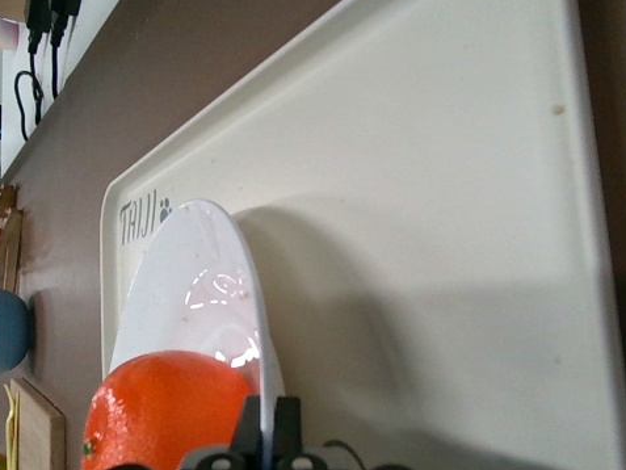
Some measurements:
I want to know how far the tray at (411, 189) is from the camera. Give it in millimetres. Estimated at 165 millimetres.
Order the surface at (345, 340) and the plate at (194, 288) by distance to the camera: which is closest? The surface at (345, 340), by the look of it.
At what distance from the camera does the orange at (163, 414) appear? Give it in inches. Maybe 7 inches.
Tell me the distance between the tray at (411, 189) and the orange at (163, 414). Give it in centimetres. Around 11 centimetres.
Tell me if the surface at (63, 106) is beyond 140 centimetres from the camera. No.
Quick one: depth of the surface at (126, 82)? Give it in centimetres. It's 42 centimetres away.
